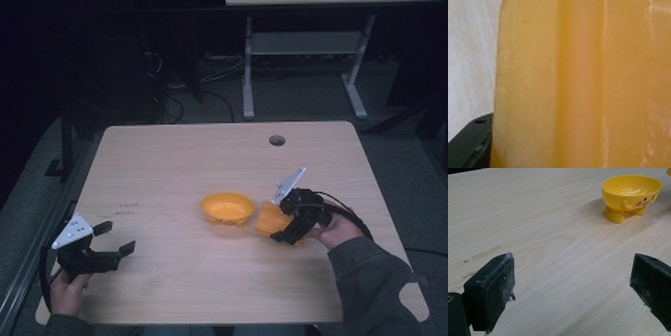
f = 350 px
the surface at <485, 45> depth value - 18 cm.
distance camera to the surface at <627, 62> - 7 cm.
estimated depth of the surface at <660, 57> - 7 cm.
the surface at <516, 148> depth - 7 cm.
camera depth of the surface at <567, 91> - 8 cm.
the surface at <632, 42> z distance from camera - 8 cm.
